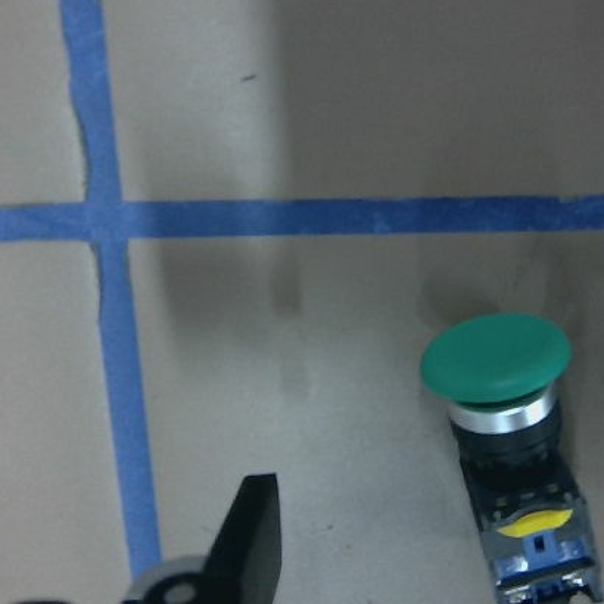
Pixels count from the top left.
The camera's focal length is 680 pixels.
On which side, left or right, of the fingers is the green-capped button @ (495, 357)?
right
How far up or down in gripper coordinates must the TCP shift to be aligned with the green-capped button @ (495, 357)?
up: 3.0 cm
